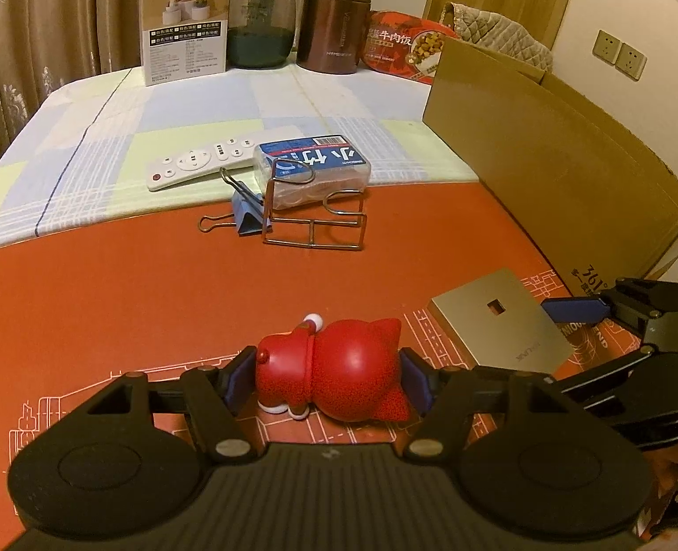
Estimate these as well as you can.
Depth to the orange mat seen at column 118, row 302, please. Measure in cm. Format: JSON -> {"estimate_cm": 17.0}
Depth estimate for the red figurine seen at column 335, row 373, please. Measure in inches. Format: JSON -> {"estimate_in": 4.8}
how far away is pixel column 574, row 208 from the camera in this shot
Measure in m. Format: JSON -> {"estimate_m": 0.224}
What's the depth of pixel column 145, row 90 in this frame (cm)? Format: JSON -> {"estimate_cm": 36.2}
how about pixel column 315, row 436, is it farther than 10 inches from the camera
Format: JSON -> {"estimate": false}
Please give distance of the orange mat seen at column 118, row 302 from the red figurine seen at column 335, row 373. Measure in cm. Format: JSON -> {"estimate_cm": 14.3}
